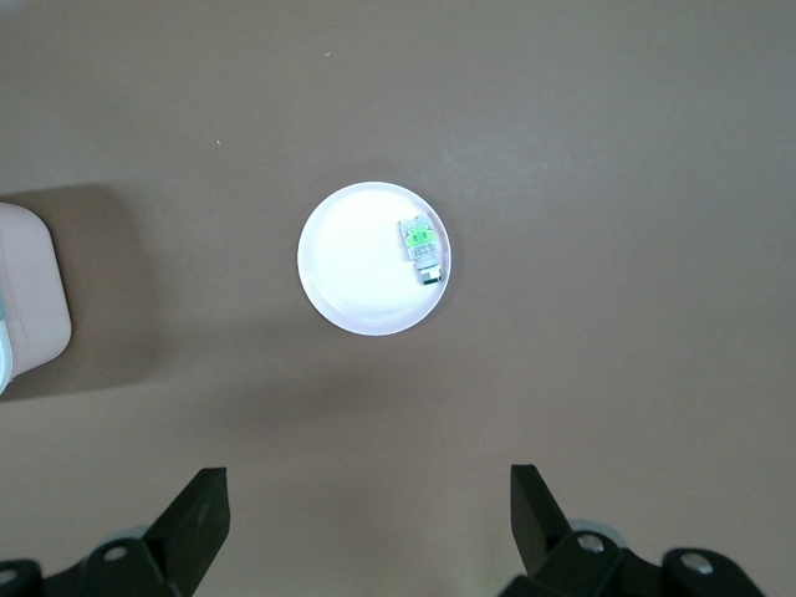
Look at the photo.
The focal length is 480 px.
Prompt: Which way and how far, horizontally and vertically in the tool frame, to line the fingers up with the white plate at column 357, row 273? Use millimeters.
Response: left 38 mm; up 43 mm

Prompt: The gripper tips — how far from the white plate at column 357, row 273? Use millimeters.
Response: 443 mm

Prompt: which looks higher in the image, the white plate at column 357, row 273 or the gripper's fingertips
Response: the white plate at column 357, row 273

